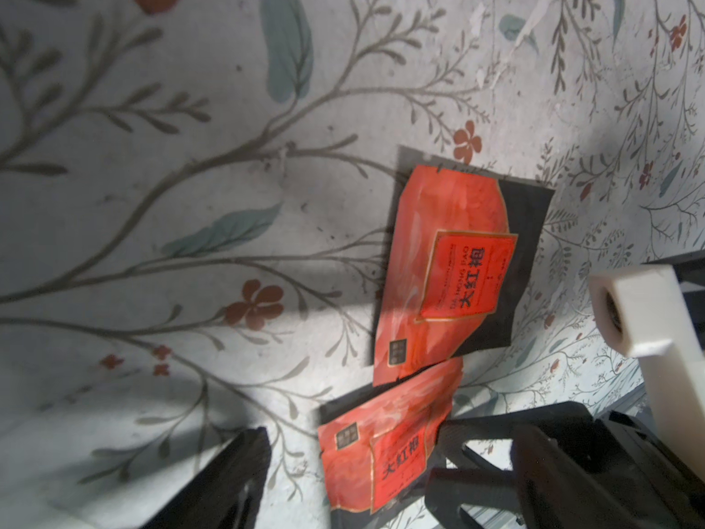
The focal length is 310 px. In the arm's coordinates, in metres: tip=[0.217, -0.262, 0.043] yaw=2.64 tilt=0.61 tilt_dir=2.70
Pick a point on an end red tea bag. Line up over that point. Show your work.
End red tea bag: pixel (470, 220)
Going straight down, the gripper lands at: (342, 382)
Offset right in the image ≈ 0.056 m
Offset up in the image ≈ 0.051 m
Image right, in the arm's axes = (cos(yaw), sin(yaw)) = (cos(2.64), sin(2.64)) = (-0.877, 0.481)
Image up, in the arm's axes = (-sin(yaw), cos(yaw)) = (-0.481, -0.877)
Move = offset right * image right + offset up * image up = 0.056 * (-0.877, 0.481) + 0.051 * (-0.481, -0.877) = (-0.074, -0.018) m
Goal = tip + move = (0.217, -0.262) + (-0.074, -0.018) = (0.143, -0.280) m
Length of the move = sqrt((-0.074)^2 + (-0.018)^2) = 0.076 m
Lined up to begin with (within 0.02 m)? 0.076 >= 0.02, so no
